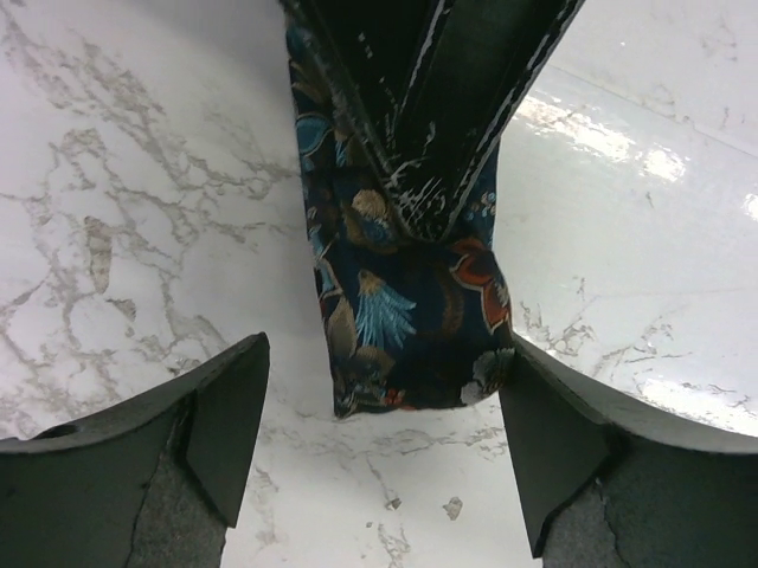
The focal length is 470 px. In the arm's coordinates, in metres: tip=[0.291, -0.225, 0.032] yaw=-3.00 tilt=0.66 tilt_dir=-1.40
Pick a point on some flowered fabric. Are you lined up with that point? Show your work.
Flowered fabric: pixel (417, 312)
Going straight down, the gripper lands at: (380, 343)
Error right in the picture ≈ 0.011 m
Error up in the picture ≈ 0.019 m
Picture right, in the arm's axes = (cos(yaw), sin(yaw)) = (cos(-3.00), sin(-3.00)) = (-0.990, -0.141)
Picture up, in the arm's axes = (-sin(yaw), cos(yaw)) = (0.141, -0.990)
Move = error right × picture right + error up × picture up = 0.011 × (-0.990, -0.141) + 0.019 × (0.141, -0.990) = (-0.008, -0.020) m
Goal = tip + move = (0.291, -0.225) + (-0.008, -0.020) = (0.283, -0.245) m
Length of the move = √((-0.008)² + (-0.020)²) = 0.022 m
Lined up (within 0.02 m)? 0.022 ≥ 0.02, so no
